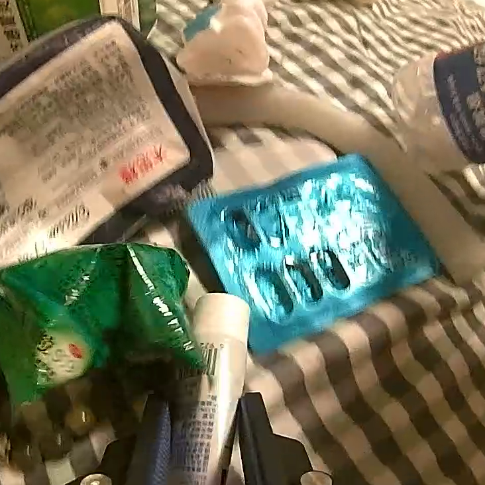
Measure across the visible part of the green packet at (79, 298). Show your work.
Physical size ≈ 3.3 cm
Edges: (69, 248), (94, 366)
Apparent size = √((94 − 69)² + (366 − 248)²) = 121 px
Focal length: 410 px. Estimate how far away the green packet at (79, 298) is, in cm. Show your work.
Distance from the camera = focal length × physical size ÷ apparent size = 410 × 3.3 ÷ 121 = 11.2 cm
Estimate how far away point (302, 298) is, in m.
0.15
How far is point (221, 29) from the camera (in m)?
0.17
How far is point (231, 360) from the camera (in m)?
0.12
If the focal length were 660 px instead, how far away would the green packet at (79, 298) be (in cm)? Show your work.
Distance from the camera = focal length × physical size ÷ apparent size = 660 × 3.3 ÷ 121 = 18.0 cm
